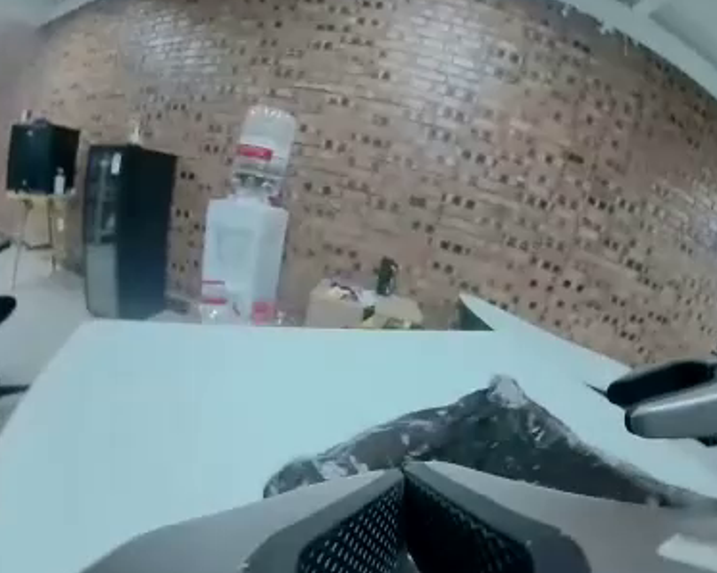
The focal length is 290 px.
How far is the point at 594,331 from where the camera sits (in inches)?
53.09

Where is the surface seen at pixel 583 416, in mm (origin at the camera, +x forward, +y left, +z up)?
(345, -346, -198)

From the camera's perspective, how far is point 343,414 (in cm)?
28.7

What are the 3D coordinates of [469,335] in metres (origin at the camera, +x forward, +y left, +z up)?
(0.563, -0.229, -0.100)

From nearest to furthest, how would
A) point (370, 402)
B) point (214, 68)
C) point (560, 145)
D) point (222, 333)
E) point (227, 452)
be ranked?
point (227, 452) < point (370, 402) < point (222, 333) < point (560, 145) < point (214, 68)

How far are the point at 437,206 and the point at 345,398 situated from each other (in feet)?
4.173

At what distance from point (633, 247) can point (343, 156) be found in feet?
5.410

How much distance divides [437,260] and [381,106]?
82.6 cm

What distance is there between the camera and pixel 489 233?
1373mm

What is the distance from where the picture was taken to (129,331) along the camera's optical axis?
328 mm

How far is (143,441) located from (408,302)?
1.303 meters

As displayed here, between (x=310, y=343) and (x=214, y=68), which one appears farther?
(x=214, y=68)

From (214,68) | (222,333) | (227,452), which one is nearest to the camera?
(227,452)

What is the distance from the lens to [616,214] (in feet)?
3.909

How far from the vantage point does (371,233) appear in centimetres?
148.9

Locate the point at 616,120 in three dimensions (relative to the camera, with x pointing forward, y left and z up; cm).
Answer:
(107.8, -130.7, 91.4)

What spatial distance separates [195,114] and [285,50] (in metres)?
0.633

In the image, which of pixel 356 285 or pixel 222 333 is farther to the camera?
pixel 356 285

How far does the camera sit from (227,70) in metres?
1.415

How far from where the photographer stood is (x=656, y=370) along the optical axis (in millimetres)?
191

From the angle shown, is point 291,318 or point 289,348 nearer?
point 289,348

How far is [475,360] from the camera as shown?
18.18 inches

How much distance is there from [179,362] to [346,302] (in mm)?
946
